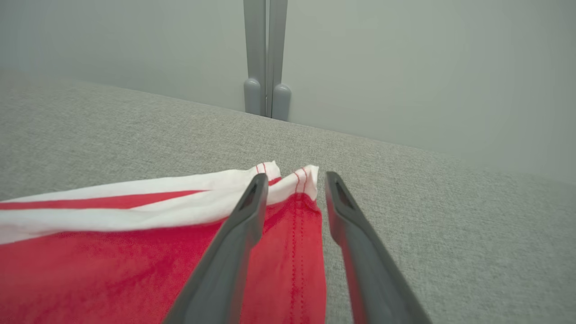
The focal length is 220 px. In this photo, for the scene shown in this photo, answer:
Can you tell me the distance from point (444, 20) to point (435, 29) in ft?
0.053

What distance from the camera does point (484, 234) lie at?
0.160 m

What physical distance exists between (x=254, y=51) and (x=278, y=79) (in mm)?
73

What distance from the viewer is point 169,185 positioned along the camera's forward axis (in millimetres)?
155

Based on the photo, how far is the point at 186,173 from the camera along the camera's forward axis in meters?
0.165

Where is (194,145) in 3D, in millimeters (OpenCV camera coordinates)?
(-80, -13, 189)

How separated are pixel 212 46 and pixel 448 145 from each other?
0.555 m

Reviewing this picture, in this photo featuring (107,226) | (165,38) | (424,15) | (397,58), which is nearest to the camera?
(107,226)

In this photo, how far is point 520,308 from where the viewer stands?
0.128 metres

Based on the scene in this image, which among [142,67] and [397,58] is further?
[142,67]

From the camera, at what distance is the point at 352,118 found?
19.82 inches

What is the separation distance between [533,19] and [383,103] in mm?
244

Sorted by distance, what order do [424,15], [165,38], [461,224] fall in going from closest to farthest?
1. [461,224]
2. [424,15]
3. [165,38]

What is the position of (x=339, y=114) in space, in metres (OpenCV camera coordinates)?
(0.117, -0.104, 0.503)

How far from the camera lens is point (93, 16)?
1.465 ft

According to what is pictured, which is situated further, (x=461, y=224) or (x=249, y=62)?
(x=249, y=62)

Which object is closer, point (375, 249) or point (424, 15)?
point (375, 249)

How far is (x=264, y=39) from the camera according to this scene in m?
0.417

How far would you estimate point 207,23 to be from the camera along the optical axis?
41.5 cm

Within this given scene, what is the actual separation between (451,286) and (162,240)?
17.6 cm

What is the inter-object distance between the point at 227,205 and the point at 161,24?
47.0 centimetres

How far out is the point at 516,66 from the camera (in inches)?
13.97

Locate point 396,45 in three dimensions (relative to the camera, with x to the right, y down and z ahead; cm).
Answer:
(18.4, -19.6, 37.6)
